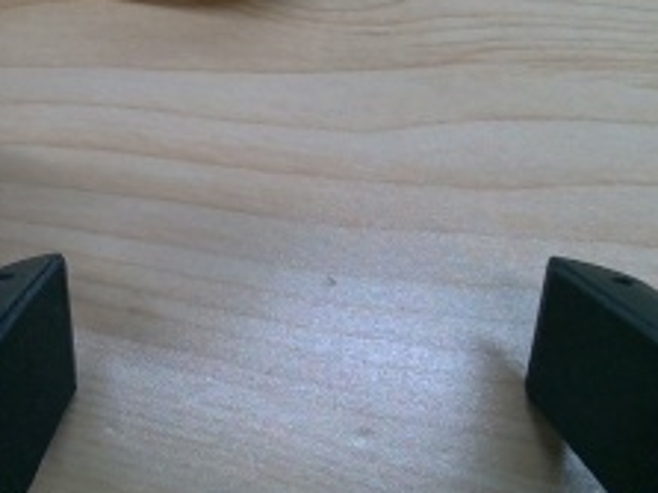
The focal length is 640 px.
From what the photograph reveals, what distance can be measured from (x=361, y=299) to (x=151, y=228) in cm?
3.9

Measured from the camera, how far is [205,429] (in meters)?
0.096

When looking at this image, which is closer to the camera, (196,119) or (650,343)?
(650,343)

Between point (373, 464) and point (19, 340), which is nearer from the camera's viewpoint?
point (19, 340)

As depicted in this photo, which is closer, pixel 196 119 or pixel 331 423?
pixel 331 423

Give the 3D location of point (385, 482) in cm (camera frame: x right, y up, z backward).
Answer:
(0.8, -3.5, -9.5)

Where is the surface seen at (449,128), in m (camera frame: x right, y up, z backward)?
(0.023, 0.023, -0.132)

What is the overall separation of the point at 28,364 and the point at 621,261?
0.100 m

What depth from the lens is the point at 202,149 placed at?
0.404 ft

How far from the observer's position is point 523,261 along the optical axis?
0.118m

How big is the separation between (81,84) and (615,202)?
10.7 cm

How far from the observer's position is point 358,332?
0.352ft

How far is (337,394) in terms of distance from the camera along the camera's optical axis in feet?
0.333

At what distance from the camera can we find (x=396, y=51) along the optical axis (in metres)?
0.142

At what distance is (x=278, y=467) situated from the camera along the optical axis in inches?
3.72

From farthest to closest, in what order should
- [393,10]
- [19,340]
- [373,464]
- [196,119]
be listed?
[393,10], [196,119], [373,464], [19,340]

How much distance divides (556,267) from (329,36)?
0.078m

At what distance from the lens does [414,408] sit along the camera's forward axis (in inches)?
4.00

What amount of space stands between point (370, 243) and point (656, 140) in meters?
0.063

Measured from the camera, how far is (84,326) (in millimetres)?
102

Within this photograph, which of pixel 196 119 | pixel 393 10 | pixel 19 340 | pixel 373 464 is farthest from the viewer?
pixel 393 10

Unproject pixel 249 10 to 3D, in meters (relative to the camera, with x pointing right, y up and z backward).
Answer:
(-0.018, 0.053, -0.144)

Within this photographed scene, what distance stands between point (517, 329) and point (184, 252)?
58 millimetres
